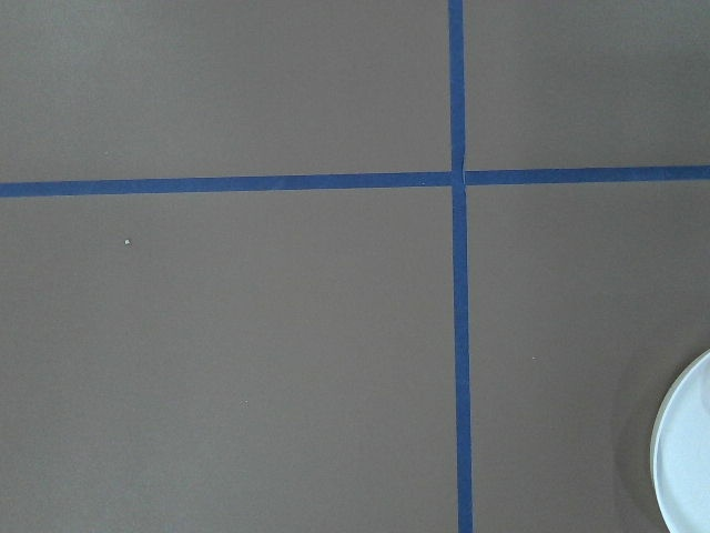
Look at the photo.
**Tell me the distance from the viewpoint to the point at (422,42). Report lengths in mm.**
In camera coordinates, the point at (422,42) has a depth of 354 mm.

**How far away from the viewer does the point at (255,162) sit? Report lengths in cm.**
In camera coordinates, the point at (255,162) has a depth of 35.9 cm.

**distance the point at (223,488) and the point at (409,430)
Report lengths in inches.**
The point at (409,430) lies at a distance from the point at (223,488) of about 5.4 in.

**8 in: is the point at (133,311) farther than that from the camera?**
yes

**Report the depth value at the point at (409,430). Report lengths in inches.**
The point at (409,430) appears at a camera distance of 14.1 in.

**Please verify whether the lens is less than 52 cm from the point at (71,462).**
yes

